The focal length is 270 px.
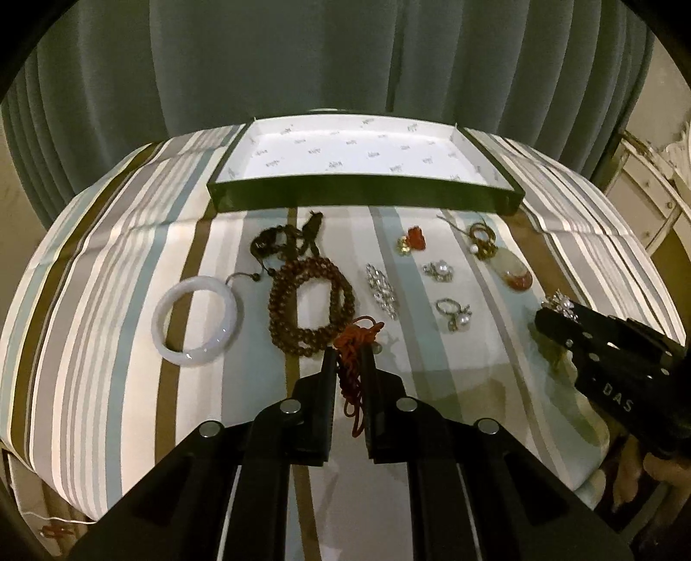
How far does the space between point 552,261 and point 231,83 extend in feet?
2.618

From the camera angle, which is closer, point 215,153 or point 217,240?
point 217,240

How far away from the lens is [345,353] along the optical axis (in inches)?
4.75

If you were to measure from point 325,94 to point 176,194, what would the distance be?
0.551m

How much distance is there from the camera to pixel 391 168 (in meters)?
0.293

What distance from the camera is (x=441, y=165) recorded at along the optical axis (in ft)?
1.018

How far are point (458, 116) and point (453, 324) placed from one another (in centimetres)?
86.2

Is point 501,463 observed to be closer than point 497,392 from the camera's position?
Yes

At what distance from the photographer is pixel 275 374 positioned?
0.481ft

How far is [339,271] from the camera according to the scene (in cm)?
18.6

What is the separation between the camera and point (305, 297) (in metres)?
0.181

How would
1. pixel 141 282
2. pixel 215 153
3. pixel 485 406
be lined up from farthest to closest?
1. pixel 215 153
2. pixel 141 282
3. pixel 485 406

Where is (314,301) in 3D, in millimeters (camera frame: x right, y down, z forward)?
(-24, 9, 178)

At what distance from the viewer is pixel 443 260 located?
0.688ft

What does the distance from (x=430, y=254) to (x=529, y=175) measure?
319 mm

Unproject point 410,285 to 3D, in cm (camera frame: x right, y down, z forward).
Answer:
(4.6, -0.2, 19.2)

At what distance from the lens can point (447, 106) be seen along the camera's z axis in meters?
0.665
